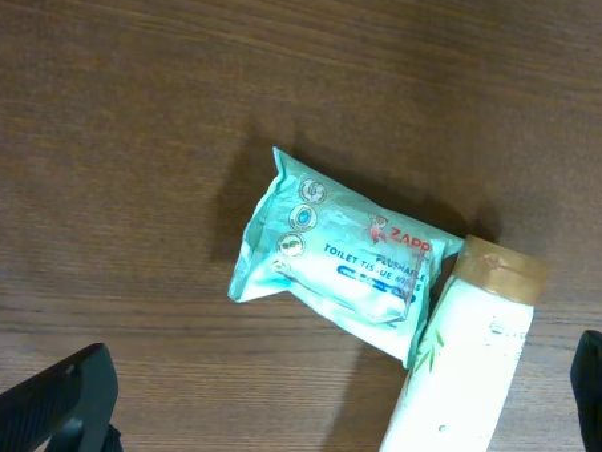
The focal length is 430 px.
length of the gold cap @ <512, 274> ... 0.05 m
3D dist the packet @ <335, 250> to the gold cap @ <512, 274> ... 0.10 m
